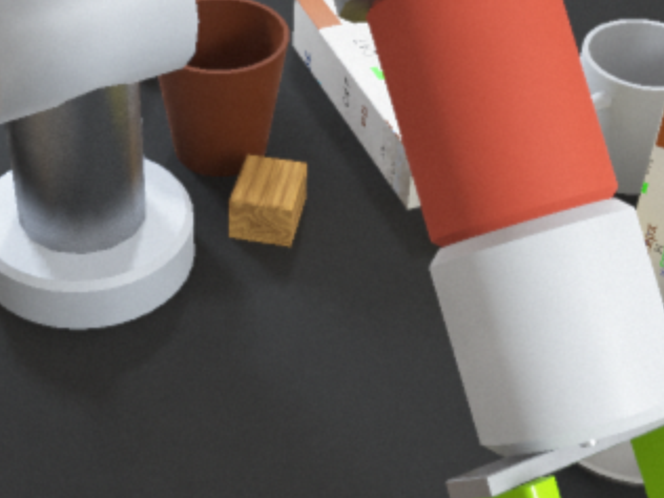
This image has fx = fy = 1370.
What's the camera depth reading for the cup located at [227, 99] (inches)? 30.8 in
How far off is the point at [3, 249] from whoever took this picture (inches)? 28.4 in
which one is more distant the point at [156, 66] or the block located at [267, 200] The block located at [267, 200]
